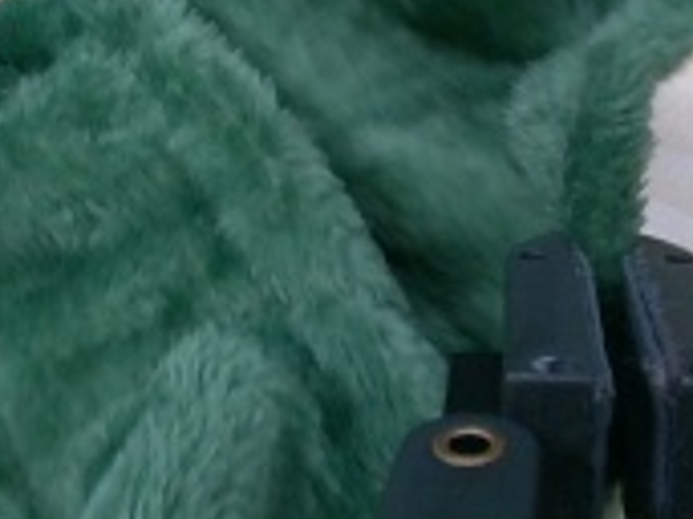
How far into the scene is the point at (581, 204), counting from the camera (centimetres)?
~9.6 cm
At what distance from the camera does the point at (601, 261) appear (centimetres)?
~9.5 cm
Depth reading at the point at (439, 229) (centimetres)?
~13.4 cm
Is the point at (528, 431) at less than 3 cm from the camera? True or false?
false
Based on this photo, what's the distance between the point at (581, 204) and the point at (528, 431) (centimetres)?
~3.6 cm
